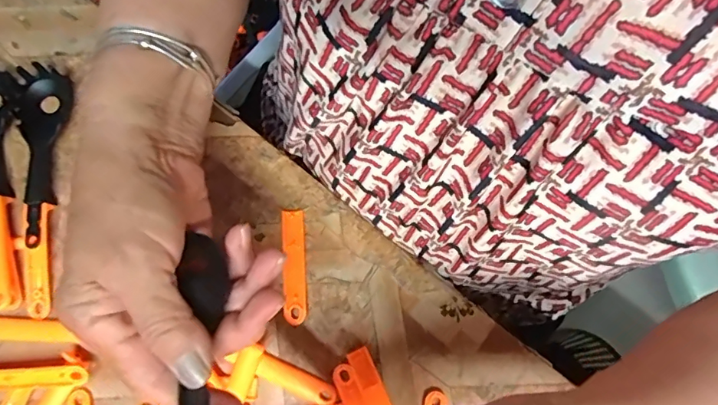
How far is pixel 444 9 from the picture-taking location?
191mm

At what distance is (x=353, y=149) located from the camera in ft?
0.90

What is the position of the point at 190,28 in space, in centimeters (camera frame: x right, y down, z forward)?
(-9.2, -9.4, 25.9)

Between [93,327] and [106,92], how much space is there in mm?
108

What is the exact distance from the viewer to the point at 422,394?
11.95 inches

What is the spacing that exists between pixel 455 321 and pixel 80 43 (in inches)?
13.45

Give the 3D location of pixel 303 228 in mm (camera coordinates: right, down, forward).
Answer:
(-38, 18, 325)

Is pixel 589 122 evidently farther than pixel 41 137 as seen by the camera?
No

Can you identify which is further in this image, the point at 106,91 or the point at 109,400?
the point at 109,400

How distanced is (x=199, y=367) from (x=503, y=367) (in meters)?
0.20

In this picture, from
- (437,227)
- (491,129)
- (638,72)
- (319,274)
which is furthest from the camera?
(319,274)

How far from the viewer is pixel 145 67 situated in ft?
0.77

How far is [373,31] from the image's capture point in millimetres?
215

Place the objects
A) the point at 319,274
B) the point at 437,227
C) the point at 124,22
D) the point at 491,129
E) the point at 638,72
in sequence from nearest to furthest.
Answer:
1. the point at 638,72
2. the point at 491,129
3. the point at 124,22
4. the point at 437,227
5. the point at 319,274

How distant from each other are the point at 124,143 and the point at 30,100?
183mm

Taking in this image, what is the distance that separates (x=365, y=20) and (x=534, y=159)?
0.10m

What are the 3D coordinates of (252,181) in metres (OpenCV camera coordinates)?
(-0.076, -0.015, 0.336)

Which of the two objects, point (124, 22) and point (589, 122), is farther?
point (124, 22)

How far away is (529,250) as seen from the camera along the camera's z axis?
28.0cm

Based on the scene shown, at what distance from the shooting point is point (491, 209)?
0.841 ft

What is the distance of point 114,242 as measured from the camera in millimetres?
189

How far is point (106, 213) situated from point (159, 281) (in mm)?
36

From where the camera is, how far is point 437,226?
0.944ft
